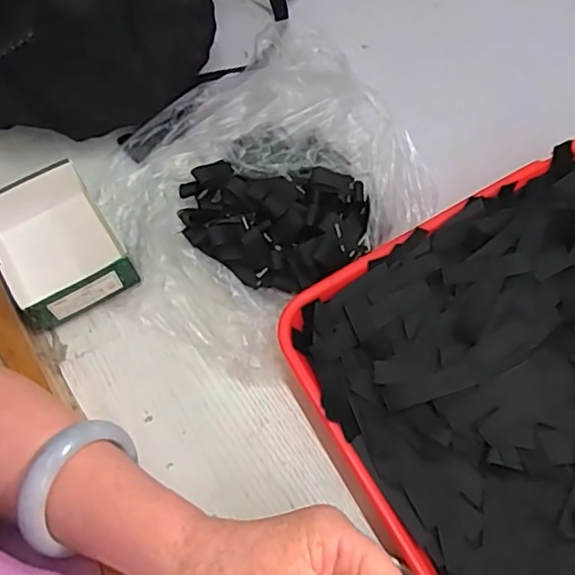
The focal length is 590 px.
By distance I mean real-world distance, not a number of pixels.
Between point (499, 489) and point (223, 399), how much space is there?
0.608ft

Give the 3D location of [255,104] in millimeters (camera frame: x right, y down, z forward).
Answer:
(-26, -149, 483)

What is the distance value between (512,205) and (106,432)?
314mm

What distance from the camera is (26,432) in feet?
1.044

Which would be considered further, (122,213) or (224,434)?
(122,213)

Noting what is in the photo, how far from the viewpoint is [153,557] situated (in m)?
0.276

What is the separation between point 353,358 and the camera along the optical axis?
39.4 centimetres

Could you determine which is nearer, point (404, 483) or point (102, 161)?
point (404, 483)

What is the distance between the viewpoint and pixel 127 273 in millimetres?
425

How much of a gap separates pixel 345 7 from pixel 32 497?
1.567ft

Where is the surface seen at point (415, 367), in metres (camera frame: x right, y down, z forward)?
(0.083, 0.052, 0.385)

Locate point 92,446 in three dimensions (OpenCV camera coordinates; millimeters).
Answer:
(-104, 85, 318)

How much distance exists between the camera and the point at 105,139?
48.6cm

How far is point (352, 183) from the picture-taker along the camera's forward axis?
0.439 metres

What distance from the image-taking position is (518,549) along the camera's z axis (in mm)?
347

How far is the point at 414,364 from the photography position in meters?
0.387

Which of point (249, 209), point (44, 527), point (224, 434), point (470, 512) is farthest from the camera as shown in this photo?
point (249, 209)

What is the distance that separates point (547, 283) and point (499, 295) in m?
0.035

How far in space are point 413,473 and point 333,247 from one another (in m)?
0.155

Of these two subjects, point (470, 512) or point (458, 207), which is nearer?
point (470, 512)

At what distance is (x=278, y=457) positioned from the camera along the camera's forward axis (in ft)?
1.295

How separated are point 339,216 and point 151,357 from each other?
0.547 feet

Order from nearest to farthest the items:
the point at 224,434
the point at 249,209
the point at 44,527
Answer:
1. the point at 44,527
2. the point at 224,434
3. the point at 249,209
